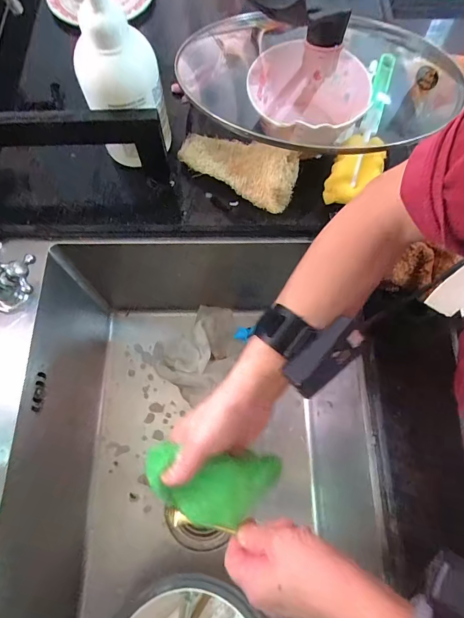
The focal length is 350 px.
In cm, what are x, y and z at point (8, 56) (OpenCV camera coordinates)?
(-38.6, -43.5, 62.4)

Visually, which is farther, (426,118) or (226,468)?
(426,118)

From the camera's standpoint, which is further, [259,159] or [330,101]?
[330,101]

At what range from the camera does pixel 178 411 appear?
1.823 feet

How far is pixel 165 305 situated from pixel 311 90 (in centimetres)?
37.7

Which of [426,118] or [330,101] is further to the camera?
[426,118]

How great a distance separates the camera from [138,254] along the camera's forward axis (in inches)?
17.99

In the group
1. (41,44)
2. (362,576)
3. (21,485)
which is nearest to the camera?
(362,576)

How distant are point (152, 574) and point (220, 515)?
264mm

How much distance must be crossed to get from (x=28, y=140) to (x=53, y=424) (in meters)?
0.467

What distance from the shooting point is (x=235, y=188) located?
0.424m

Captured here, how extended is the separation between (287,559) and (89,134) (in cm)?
43.7

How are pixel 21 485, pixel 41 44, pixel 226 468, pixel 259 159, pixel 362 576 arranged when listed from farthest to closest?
pixel 41 44
pixel 21 485
pixel 259 159
pixel 226 468
pixel 362 576

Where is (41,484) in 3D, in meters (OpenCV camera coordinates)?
(-0.332, 0.305, 0.601)

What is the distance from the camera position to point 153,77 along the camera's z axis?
0.376 m

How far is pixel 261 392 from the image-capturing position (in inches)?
12.06

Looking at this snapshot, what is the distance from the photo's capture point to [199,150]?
438 mm

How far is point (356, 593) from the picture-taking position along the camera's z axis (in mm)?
238

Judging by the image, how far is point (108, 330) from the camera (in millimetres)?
604

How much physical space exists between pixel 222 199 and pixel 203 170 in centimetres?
4.0

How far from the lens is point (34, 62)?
70.9cm

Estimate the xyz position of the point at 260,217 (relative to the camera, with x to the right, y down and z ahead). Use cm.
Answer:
(3.3, -10.7, 42.3)

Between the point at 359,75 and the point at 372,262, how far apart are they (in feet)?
0.874
